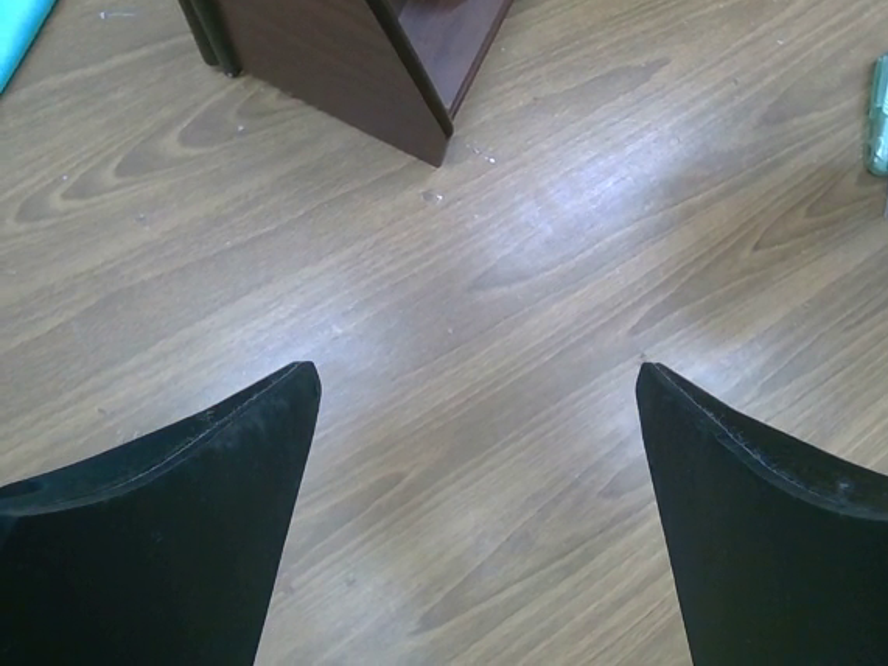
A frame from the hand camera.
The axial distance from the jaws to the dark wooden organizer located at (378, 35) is 15 centimetres.
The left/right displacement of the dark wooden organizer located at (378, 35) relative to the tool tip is 4 centimetres left.
